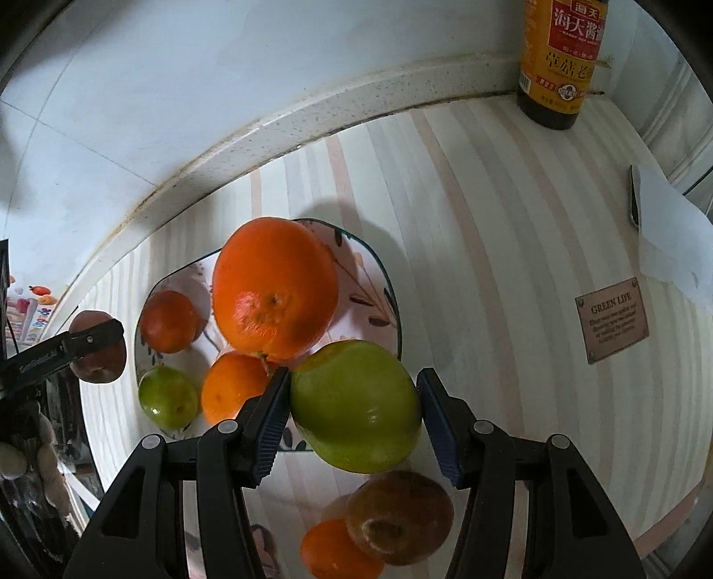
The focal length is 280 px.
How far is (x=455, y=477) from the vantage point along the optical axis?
0.205ft

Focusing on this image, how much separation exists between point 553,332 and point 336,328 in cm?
14.9

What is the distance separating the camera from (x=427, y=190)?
7.49 inches

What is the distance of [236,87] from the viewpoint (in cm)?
15.8

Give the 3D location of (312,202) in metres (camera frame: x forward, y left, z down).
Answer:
(0.217, 0.035, -0.084)

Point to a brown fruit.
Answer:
[100, 352]

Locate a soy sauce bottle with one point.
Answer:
(559,63)

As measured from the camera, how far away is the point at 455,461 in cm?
6.5

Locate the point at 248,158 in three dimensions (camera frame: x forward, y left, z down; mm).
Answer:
(233, 106, -144)

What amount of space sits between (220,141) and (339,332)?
0.215 metres

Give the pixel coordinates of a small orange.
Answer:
[339,552]

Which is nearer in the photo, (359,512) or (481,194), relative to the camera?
(359,512)

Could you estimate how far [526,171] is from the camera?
0.169 metres

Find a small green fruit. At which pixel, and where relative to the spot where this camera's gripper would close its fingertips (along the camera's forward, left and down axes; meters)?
[167,397], offset (0.044, 0.150, 0.038)

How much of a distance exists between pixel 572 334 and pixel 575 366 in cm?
2.3

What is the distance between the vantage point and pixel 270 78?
6.29 inches

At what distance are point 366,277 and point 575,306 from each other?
148 mm

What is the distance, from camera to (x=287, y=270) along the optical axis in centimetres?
13.1

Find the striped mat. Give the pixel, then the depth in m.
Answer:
[490, 223], 0.173 m

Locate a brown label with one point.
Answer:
(613,319)

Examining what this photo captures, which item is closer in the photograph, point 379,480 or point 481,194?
point 379,480

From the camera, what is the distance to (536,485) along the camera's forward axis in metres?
0.054

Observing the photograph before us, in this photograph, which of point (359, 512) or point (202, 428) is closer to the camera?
point (359, 512)
